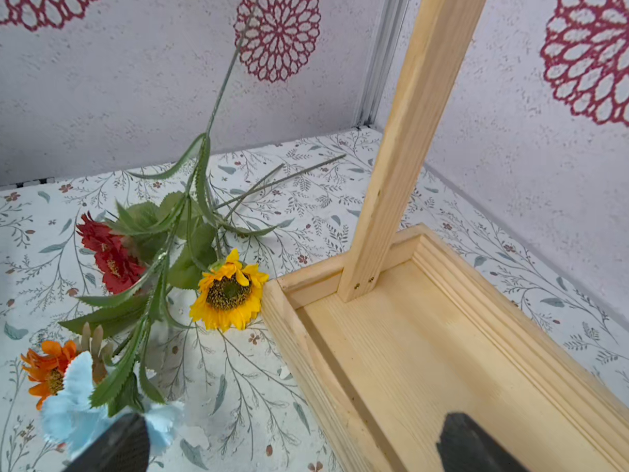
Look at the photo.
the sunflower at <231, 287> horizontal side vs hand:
left
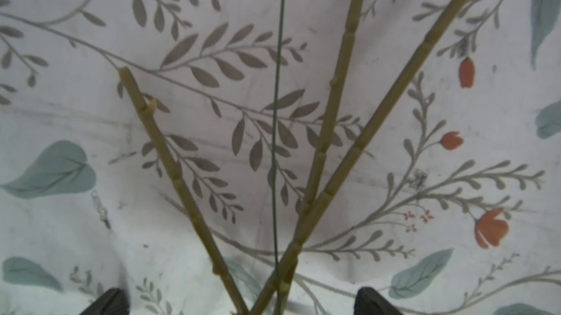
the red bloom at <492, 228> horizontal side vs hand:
right
